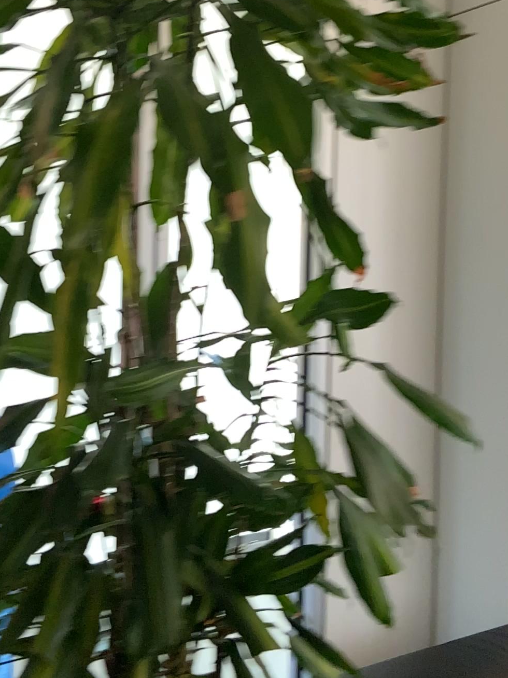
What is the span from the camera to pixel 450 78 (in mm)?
2107

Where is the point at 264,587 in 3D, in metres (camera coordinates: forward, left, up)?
(1.08, -0.01, -0.32)

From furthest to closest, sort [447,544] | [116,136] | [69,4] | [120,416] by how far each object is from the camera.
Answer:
[447,544] > [120,416] > [69,4] > [116,136]

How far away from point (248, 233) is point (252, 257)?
2 centimetres

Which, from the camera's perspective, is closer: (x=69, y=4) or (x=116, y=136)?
(x=116, y=136)

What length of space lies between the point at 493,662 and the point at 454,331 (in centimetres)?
79

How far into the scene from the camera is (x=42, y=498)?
0.95 m

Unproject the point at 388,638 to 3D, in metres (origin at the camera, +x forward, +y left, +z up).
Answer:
(2.11, -0.34, -0.75)

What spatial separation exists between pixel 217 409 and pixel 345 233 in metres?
0.34

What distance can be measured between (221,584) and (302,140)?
0.59 metres

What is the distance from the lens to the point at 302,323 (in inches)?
39.5

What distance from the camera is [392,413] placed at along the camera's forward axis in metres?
2.12

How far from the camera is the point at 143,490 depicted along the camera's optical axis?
1149 mm

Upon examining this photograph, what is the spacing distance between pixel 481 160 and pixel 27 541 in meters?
1.53

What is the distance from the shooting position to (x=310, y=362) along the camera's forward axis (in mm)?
1890

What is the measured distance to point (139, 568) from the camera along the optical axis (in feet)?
3.59

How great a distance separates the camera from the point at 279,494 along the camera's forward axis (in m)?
1.21

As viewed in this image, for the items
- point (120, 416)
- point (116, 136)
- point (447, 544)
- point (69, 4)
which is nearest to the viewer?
point (116, 136)

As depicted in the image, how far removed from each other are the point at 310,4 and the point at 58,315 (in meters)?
0.48

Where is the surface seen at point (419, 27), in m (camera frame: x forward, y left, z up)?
(1.07, -0.22, 0.41)

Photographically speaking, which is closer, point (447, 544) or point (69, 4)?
point (69, 4)

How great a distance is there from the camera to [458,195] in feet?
6.90
